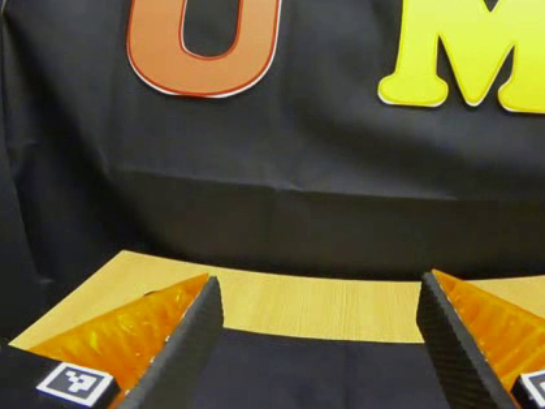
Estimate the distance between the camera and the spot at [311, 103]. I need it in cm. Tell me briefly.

It's 60 cm away.

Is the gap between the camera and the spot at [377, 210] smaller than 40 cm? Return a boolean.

False

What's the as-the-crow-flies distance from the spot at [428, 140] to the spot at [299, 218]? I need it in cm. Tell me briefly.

Roughly 25 cm in a straight line.

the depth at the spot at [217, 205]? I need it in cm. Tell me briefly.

Looks like 69 cm.

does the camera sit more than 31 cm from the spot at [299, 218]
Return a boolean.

True

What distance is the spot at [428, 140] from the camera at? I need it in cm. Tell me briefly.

It's roughly 58 cm from the lens.

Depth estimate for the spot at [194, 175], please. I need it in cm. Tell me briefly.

68 cm or so.

